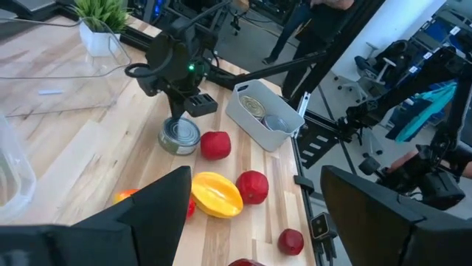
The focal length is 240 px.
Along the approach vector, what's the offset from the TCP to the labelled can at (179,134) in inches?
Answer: 14.2 in
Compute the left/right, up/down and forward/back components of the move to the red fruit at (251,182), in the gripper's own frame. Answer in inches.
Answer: Right by 0.6 in; down by 7.3 in; forward by 11.9 in
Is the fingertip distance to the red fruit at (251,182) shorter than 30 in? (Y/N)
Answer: Y
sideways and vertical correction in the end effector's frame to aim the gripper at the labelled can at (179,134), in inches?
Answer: Left by 5.1 in; down by 4.3 in
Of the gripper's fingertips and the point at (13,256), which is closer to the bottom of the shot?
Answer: The point at (13,256)
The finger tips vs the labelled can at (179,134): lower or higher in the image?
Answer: Lower
